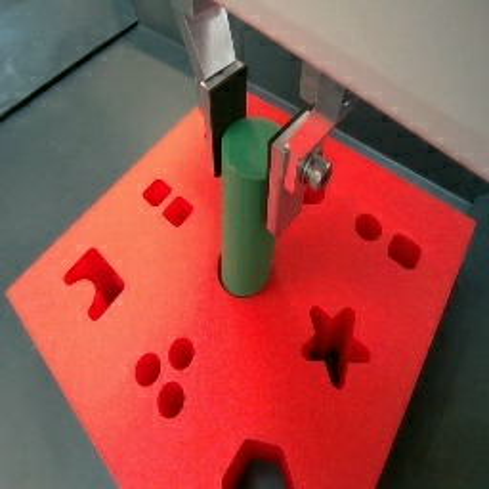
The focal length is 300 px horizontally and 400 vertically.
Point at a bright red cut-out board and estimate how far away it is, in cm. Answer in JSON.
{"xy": [176, 381], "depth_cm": 16.6}
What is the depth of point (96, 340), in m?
0.181
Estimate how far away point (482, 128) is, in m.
0.058
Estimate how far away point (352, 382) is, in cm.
15.9
